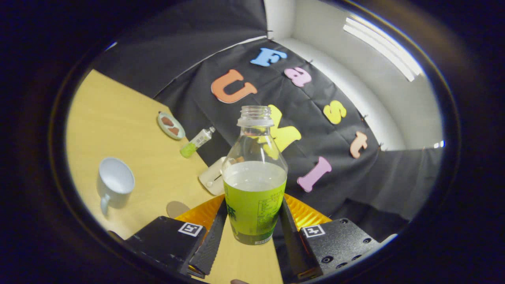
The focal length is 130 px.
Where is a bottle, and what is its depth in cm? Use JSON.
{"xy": [255, 166], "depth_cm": 9.8}
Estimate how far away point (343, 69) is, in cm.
93.2
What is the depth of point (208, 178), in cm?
48.5
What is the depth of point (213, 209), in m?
0.101
